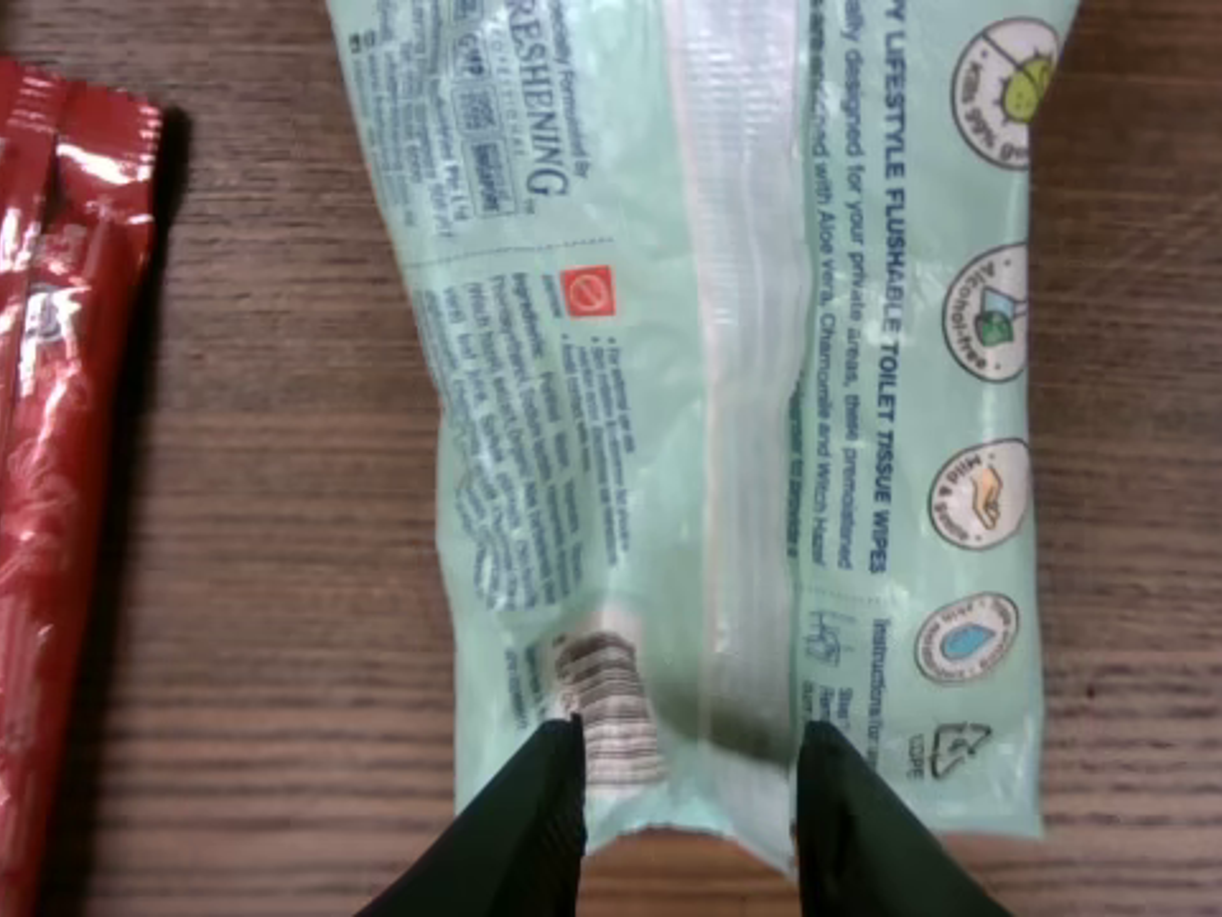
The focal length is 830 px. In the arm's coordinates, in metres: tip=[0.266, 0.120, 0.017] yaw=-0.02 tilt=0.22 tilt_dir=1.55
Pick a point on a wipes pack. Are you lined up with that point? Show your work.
Wipes pack: pixel (701, 182)
Going straight down, the gripper lands at: (688, 711)
Offset right in the picture ≈ 0.002 m
Offset up in the picture ≈ 0.064 m
Picture right, in the arm's axes = (cos(yaw), sin(yaw)) = (cos(-0.02), sin(-0.02)) = (1.000, -0.020)
Picture up, in the arm's axes = (-sin(yaw), cos(yaw)) = (0.020, 1.000)
Move = offset right * picture right + offset up * picture up = 0.002 * (1.000, -0.020) + 0.064 * (0.020, 1.000) = (0.003, 0.064) m
New position = tip + move = (0.266, 0.120) + (0.003, 0.064) = (0.269, 0.184) m
Length of the move = sqrt(0.003^2 + 0.064^2) = 0.064 m
Lined up (within 0.02 m)? 0.064 >= 0.02, so no
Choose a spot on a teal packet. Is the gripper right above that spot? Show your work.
Teal packet: pixel (933, 67)
Going straight down, the gripper lands at: (688, 711)
Offset right in the picture ≈ 0.025 m
Offset up in the picture ≈ 0.076 m
Picture right, in the arm's axes = (cos(yaw), sin(yaw)) = (cos(-0.02), sin(-0.02)) = (1.000, -0.020)
Picture up, in the arm's axes = (-sin(yaw), cos(yaw)) = (0.020, 1.000)
Move = offset right * picture right + offset up * picture up = 0.025 * (1.000, -0.020) + 0.076 * (0.020, 1.000) = (0.027, 0.075) m
New position = tip + move = (0.266, 0.120) + (0.027, 0.075) = (0.293, 0.195) m
Length of the move = sqrt(0.027^2 + 0.075^2) = 0.080 m
Lined up (within 0.02 m)? 0.080 >= 0.02, so no
